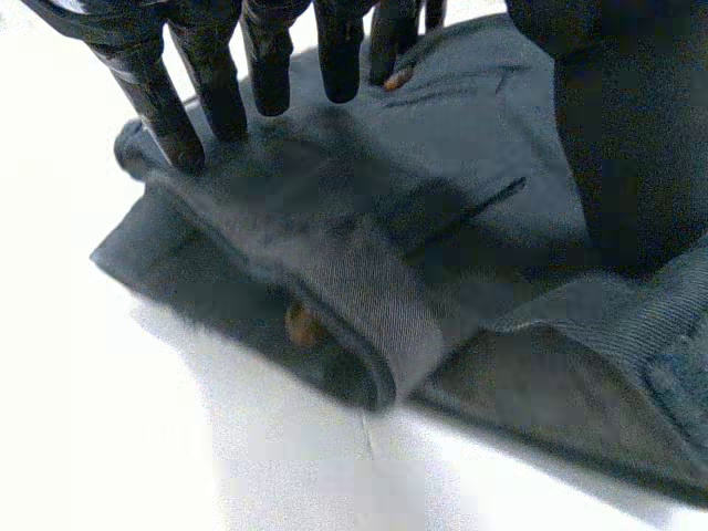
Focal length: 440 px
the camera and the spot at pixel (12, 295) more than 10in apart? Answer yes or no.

no

